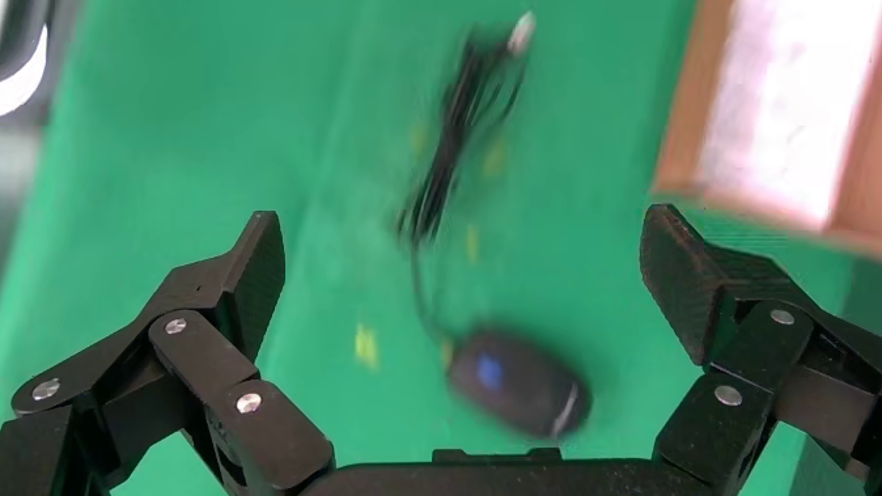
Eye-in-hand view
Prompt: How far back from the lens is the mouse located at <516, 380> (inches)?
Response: The depth is 15.1 inches.

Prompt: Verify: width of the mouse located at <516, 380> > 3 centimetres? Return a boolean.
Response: true

